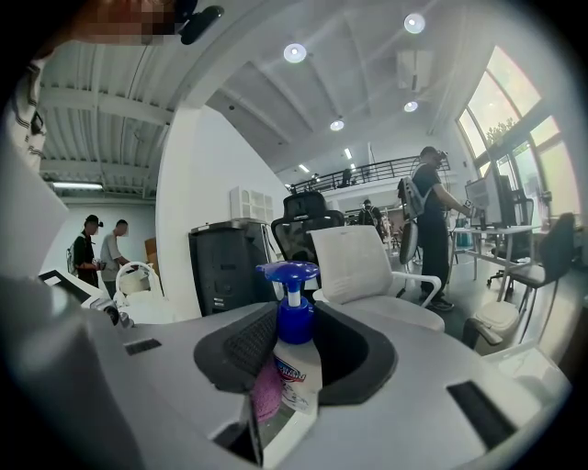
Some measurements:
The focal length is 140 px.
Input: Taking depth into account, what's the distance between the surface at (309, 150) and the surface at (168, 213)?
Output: ~6.25m
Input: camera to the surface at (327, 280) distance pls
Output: ~0.66m
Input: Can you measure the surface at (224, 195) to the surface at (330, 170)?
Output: ~5.50m
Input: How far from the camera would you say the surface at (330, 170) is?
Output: ~6.22m
